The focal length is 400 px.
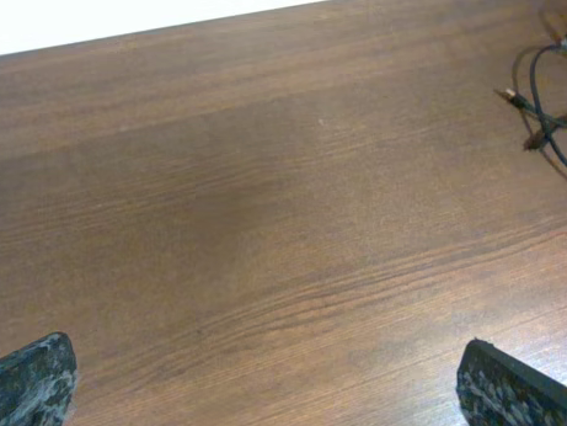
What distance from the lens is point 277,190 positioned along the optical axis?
457 mm

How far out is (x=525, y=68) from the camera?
580 millimetres

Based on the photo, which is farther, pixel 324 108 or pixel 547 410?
pixel 324 108

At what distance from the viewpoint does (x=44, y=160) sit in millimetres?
437

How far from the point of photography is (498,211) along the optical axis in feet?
1.581

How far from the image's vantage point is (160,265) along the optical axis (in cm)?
40.8

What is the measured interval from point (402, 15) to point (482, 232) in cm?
34.0

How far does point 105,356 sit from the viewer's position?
1.211ft

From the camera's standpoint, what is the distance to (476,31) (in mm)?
597

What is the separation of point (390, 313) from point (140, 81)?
15.75 inches

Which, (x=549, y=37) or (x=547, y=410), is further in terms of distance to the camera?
(x=549, y=37)

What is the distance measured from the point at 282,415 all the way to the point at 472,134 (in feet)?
1.346

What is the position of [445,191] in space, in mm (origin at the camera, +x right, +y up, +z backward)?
(195, 26, -484)

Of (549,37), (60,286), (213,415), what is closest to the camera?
(213,415)

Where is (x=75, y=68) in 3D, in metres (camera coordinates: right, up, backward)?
(-0.258, 0.179, -0.488)

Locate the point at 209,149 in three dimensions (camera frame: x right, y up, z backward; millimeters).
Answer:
(-87, 74, -467)

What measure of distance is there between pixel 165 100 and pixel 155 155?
7.8 centimetres

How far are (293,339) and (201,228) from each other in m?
0.150

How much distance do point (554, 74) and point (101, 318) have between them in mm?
674

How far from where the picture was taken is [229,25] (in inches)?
21.39

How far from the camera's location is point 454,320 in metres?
0.424

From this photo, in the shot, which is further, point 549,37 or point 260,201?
point 549,37

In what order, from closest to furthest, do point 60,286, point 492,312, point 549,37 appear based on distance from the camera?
point 60,286 < point 492,312 < point 549,37
